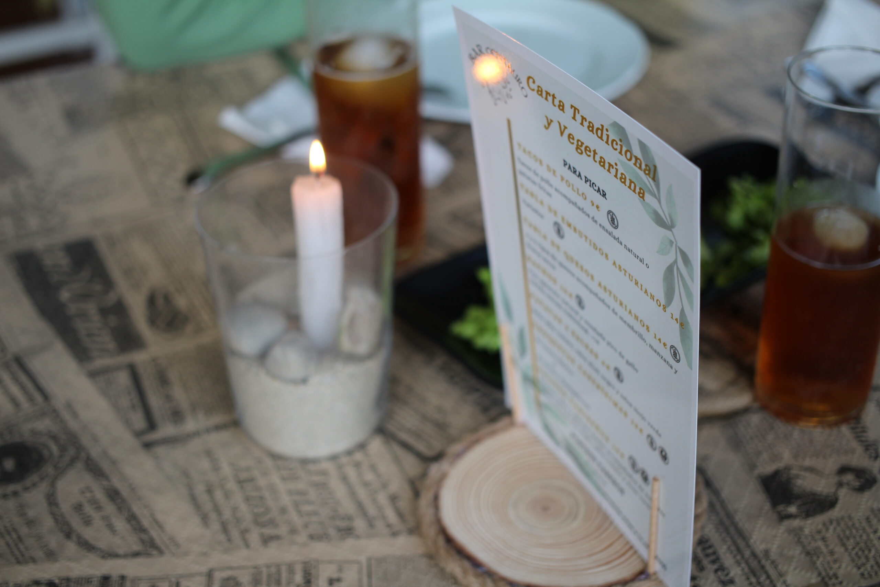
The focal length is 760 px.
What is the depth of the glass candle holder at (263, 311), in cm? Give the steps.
Opposite edges: (297, 160), (297, 458)
Actual size ≈ 19.7 cm
Size in pixels = 458 − 160 = 298 px
Depth = focal length × actual size ÷ size in pixels = 760 × 19.7 ÷ 298 = 50.2 cm
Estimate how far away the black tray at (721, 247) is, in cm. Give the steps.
Opposite edges: (398, 314), (778, 152)
Actual size ≈ 35.8 cm
Size in pixels = √((778 − 398)² + (314 − 152)²) = 413 px
Depth = focal length × actual size ÷ size in pixels = 760 × 35.8 ÷ 413 = 65.9 cm
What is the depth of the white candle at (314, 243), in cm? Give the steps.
Opposite edges: (314, 140), (328, 346)
Actual size ≈ 12.7 cm
Size in pixels = √((328 − 314)² + (346 − 140)²) = 206 px
Depth = focal length × actual size ÷ size in pixels = 760 × 12.7 ÷ 206 = 46.9 cm
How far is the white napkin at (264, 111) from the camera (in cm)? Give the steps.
Opposite edges: (227, 130), (308, 88)
Actual size ≈ 10.6 cm
Size in pixels = √((308 − 227)² + (130 − 88)²) = 91 px
Depth = focal length × actual size ÷ size in pixels = 760 × 10.6 ÷ 91 = 88.5 cm
